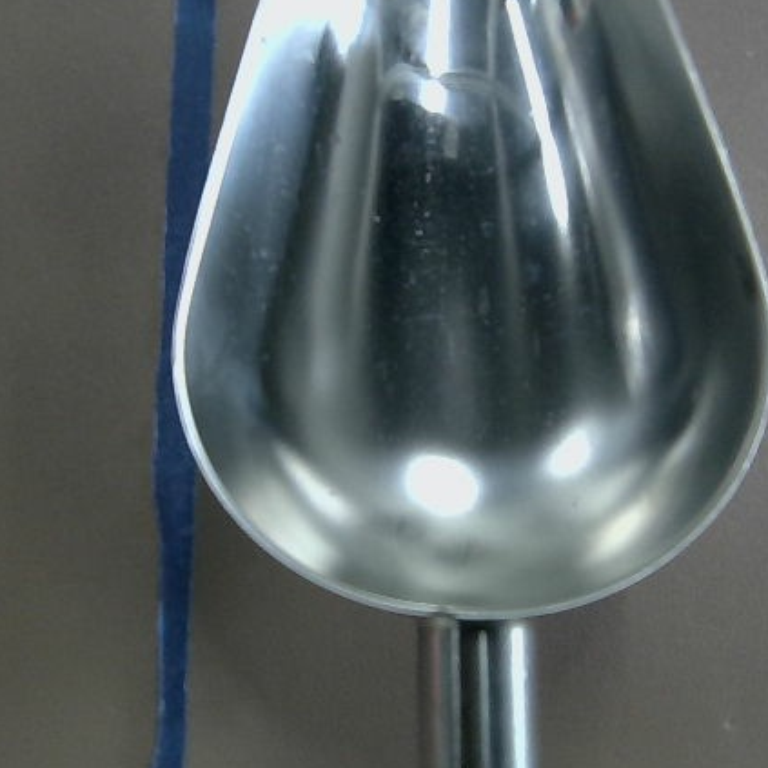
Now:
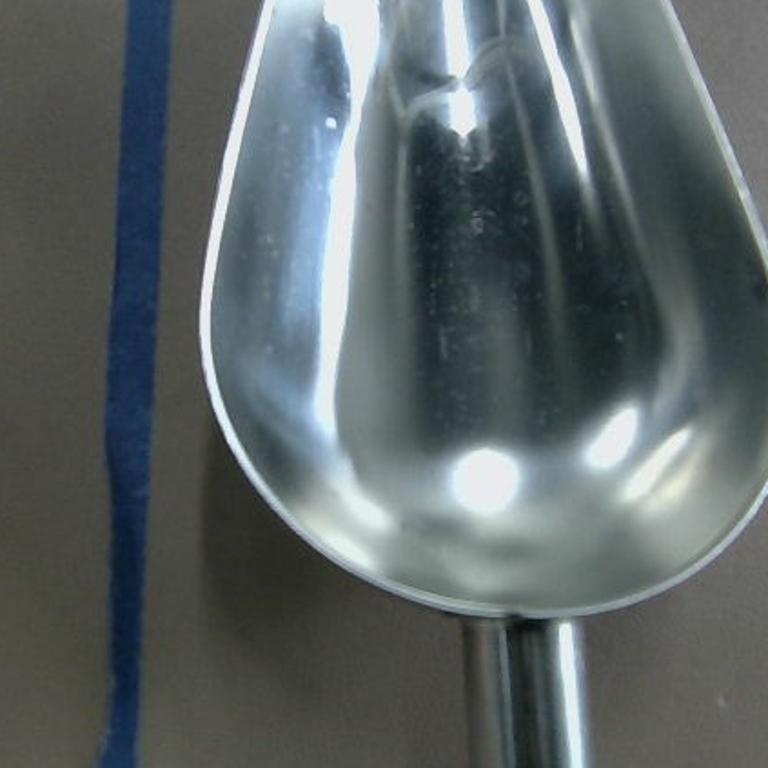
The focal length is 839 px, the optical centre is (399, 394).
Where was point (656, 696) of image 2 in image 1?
[665, 720]
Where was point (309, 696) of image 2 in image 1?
[342, 719]
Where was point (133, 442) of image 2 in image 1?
[180, 483]
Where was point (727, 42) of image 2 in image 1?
[727, 106]
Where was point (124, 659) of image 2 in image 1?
[172, 684]
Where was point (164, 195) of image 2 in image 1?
hidden
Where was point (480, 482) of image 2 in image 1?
moved
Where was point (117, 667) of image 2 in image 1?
[165, 691]
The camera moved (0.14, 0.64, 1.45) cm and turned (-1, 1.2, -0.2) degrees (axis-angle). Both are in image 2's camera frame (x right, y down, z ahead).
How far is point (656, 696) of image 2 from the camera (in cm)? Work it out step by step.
Match in image 1: (665, 720)
Lens distortion: small
Without the rotation = (665, 720) rotated by (1, -1.2, 0.2) degrees = (643, 702)
Disparity in x = 643 - 656 = -13 px
Pixels from centre = 643 - 399 = 244 px
Depth = (focal length · move right - pixels from centre · move ahead) / disparity = (839 · 0.14 - 244 · 1.45) / (-13) = (117.46 - 353.8) / (-13) = -236.34 / (-13) = 18.2 cm
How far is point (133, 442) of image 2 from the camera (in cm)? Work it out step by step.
Match in image 1: (180, 483)
Lens distortion: small
Without the rotation = (180, 483) rotated by (1, -1.2, 0.2) degrees = (161, 468)
Disparity in x = 161 - 133 = 28 px
Pixels from centre = 161 - 399 = -238 px
Depth = (focal length · move right - pixels from centre · move ahead) / disparity = (839 · 0.14 - (-238) · 1.45) / 28 = (117.46 - (-345.1)) / 28 = 462.56 / 28 = 16.5 cm
